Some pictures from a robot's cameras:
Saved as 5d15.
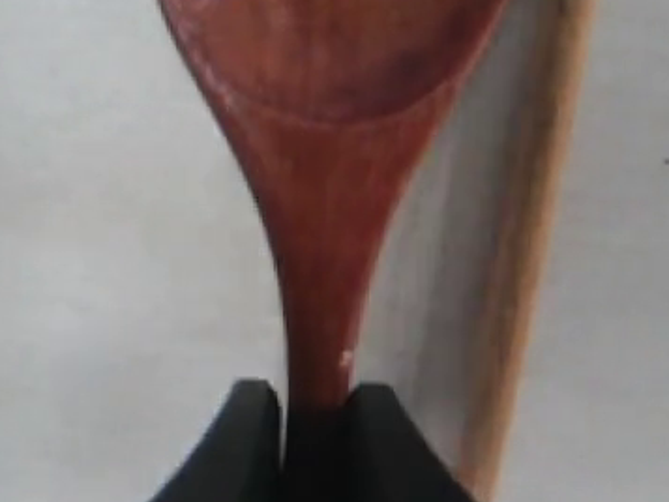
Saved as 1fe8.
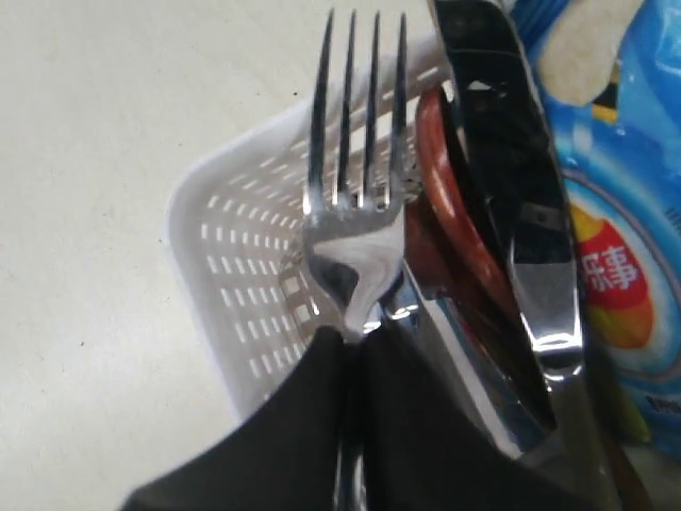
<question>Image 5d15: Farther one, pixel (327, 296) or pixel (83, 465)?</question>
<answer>pixel (83, 465)</answer>
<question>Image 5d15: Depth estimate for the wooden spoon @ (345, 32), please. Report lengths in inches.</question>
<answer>3.6 in</answer>
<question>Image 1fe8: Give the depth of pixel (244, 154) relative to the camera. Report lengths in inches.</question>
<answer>5.4 in</answer>
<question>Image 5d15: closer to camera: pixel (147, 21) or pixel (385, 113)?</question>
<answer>pixel (385, 113)</answer>
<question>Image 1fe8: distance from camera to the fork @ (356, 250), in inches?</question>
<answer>4.9 in</answer>
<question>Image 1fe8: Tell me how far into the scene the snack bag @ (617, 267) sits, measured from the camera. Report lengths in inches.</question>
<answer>4.6 in</answer>
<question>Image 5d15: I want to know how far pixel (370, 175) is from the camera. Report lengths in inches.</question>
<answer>3.9 in</answer>
